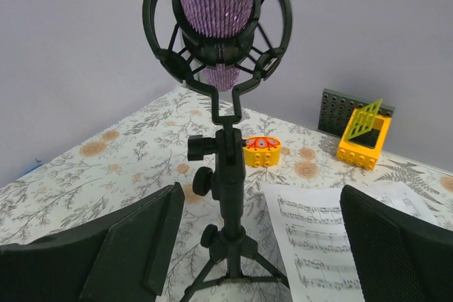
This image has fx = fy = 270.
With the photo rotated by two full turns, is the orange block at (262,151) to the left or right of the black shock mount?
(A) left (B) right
(B)

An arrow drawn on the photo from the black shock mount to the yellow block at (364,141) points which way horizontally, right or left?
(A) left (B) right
(B)

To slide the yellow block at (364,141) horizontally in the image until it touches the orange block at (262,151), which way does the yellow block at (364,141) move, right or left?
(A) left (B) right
(A)

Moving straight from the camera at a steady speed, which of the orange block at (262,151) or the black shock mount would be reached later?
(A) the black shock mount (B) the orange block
(B)

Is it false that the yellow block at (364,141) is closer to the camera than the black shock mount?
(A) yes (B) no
(A)

